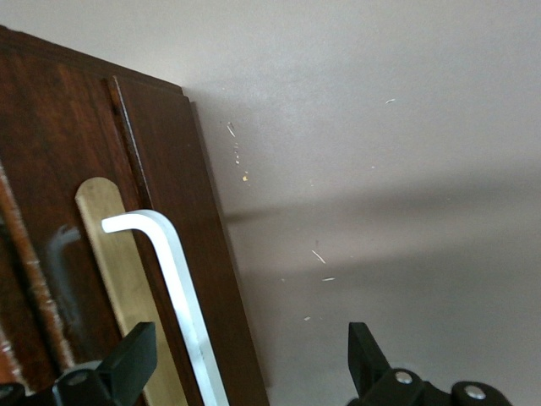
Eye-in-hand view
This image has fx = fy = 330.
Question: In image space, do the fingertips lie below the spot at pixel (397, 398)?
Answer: No

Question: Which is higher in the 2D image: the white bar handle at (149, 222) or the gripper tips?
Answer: The white bar handle at (149, 222)

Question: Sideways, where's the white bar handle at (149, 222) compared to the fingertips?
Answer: Left by 0.051 meters

